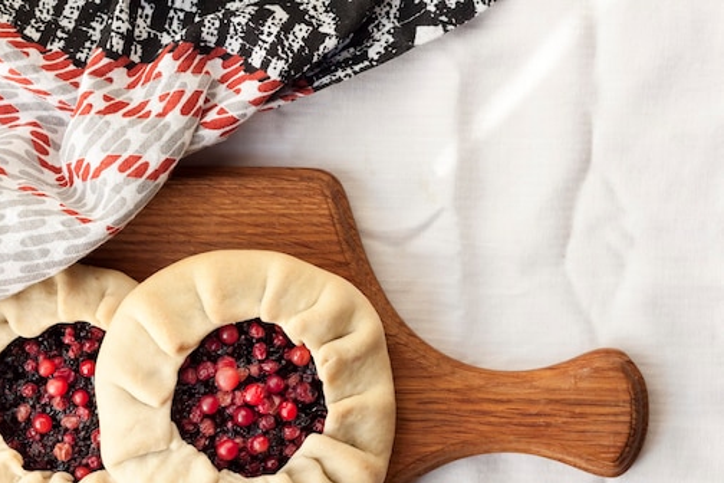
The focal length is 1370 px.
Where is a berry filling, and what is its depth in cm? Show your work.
Location: (249, 397)
Edges: (231, 469), (266, 322)
Apparent span = √((266 − 231)² + (469 − 322)²) = 151 px
Physical span ≈ 6.1 cm
Distance = focal length × physical span / apparent span = 1370 × 6.1 / 151 = 55.3 cm
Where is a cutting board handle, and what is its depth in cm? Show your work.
Location: (510, 413)
Edges: (398, 421), (648, 404)
Apparent span = √((648 − 398)² + (421 − 404)²) = 251 px
Physical span ≈ 10.5 cm
Distance = focal length × physical span / apparent span = 1370 × 10.5 / 251 = 57.3 cm
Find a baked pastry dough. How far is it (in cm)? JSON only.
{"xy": [190, 472], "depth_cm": 54.5}
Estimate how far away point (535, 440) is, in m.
0.57
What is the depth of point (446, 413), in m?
0.58
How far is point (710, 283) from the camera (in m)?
0.59
